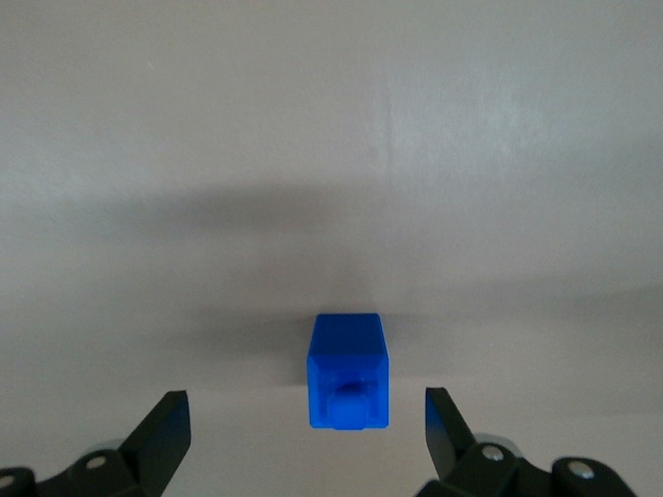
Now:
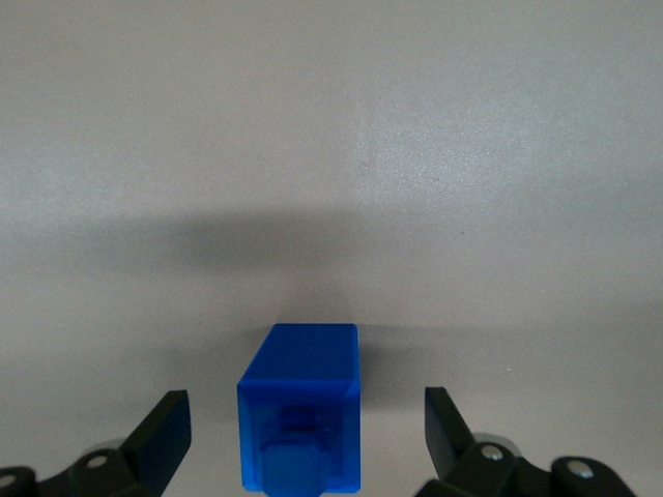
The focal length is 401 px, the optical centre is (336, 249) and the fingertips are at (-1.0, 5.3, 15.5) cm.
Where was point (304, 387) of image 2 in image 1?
[352, 359]
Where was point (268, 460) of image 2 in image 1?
[332, 406]
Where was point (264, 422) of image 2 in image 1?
[327, 382]
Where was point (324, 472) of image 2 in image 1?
[367, 414]
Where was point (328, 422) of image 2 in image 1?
[369, 382]
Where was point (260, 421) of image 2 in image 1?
[324, 382]
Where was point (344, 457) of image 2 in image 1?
[379, 404]
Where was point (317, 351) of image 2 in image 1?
[355, 333]
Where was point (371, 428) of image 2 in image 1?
[392, 387]
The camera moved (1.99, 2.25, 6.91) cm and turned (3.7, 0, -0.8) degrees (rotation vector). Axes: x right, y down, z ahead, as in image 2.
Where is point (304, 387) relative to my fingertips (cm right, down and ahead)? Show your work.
In image 1: (352, 359)
Lens distortion: small
Corrected for the turn = (352, 359) rotated by (-3.7, 0, 0.8) degrees = (351, 388)
Disparity in x = 351 - 304 = 47 px
Pixels from centre = 351 - 336 = 15 px
Depth = (focal length * move right - pixels from centre * move ahead) / disparity = (401 * 1.99 - 15 * 6.91) / 47 = (797.99 - 103.65) / 47 = 694.34 / 47 = 14.8 cm
Right of the camera = (x - centre x) * depth / focal length = (304 - 336) * 14.8 / 401 = -1.2 cm
Down from the camera = (y - centre y) * depth / focal length = (387 - 249) * 14.8 / 401 = 5.1 cm
Offset = (right, down, depth) - fingertips = (-1.2, 5.1, 14.8) - (-1.0, 5.3, 15.5) = (-0.2, -0.2, -0.7) cm
Is that point where the fingertips would close? yes
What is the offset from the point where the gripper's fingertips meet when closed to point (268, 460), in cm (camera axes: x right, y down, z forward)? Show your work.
In image 1: (332, 406)
Lens distortion: small
Corrected for the turn = (332, 406) rotated by (-3.7, 0, 0.8) degrees = (329, 437)
Disparity in x = 329 - 268 = 61 px
Pixels from centre = 329 - 336 = -7 px
Depth = (focal length * move right - pixels from centre * move ahead) / disparity = (401 * 1.99 - (-7) * 6.91) / 61 = (797.99 - (-48.37)) / 61 = 846.36 / 61 = 13.9 cm
Right of the camera = (x - centre x) * depth / focal length = (268 - 336) * 13.9 / 401 = -2.4 cm
Down from the camera = (y - centre y) * depth / focal length = (460 - 249) * 13.9 / 401 = 7.3 cm
Offset = (right, down, depth) - fingertips = (-2.4, 7.3, 13.9) - (-1.0, 5.3, 15.5) = (-1.4, 2.0, -1.6) cm
Is that point where the fingertips would close? no
